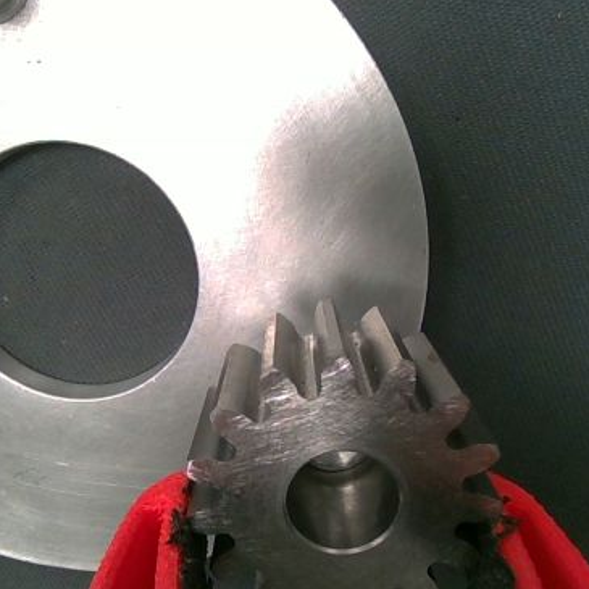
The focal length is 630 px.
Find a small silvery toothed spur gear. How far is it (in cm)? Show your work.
Pixel: (326, 468)
Edges: (231, 349), (433, 562)
Size in pixels = √((433 - 231)² + (562 - 349)²) = 294 px
Real size ≈ 4.1 cm
Distance = focal length · real size / size in pixels = 630 · 4.1 / 294 = 8.8 cm
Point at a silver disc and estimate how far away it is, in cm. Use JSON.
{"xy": [204, 65], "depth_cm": 10.7}
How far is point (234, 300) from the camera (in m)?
0.12
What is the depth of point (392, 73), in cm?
11.3
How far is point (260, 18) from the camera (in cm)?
10.5
